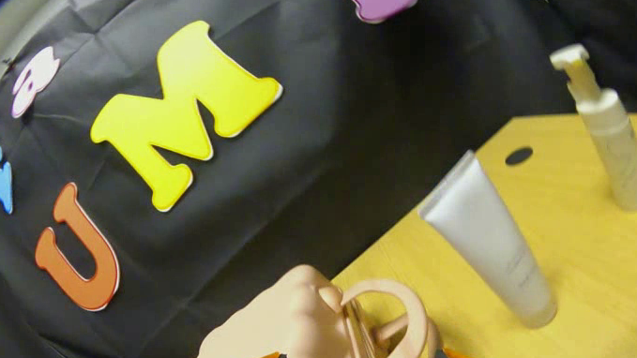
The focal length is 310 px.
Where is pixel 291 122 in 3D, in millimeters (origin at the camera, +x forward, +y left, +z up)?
(493, 47, 109)

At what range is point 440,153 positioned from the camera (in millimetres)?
503

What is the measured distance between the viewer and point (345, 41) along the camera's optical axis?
483 millimetres

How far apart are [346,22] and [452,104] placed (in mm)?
260

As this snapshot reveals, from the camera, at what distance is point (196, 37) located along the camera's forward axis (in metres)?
0.485

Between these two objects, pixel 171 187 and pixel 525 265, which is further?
pixel 171 187

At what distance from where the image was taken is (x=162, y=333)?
0.517 meters

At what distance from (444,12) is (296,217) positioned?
532 mm

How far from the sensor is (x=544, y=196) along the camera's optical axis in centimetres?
31.2

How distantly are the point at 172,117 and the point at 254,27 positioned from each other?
0.235 meters

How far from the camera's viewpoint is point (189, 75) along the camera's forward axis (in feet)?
1.605

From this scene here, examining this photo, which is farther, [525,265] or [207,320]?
[207,320]

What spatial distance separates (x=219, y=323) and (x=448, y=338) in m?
0.460

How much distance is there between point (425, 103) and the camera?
0.493m

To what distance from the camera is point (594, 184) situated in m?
0.251

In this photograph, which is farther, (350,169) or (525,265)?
(350,169)

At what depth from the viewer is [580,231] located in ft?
0.723

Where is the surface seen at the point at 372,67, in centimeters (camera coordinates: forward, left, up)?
(48.4, -8.6, 22.7)

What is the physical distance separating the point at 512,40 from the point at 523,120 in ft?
0.643

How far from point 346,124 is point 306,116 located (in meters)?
0.069

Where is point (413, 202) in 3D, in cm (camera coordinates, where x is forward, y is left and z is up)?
(51.1, -16.9, -4.6)
